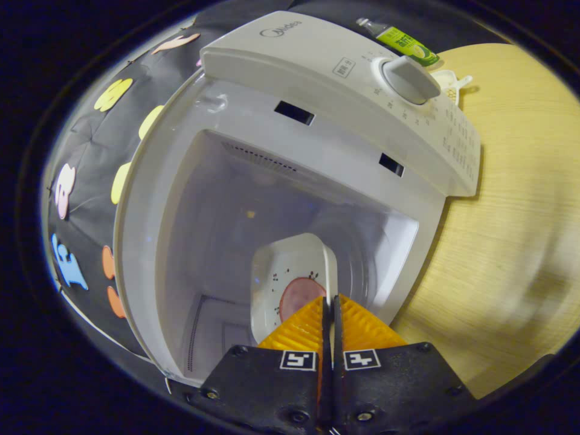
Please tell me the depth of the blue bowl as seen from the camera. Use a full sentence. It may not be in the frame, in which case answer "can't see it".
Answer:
can't see it
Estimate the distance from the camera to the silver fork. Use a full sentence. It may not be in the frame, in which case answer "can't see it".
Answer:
can't see it
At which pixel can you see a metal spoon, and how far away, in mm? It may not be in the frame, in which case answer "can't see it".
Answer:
can't see it
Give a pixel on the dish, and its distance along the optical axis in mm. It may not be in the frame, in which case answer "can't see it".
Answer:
(x=292, y=272), 183 mm
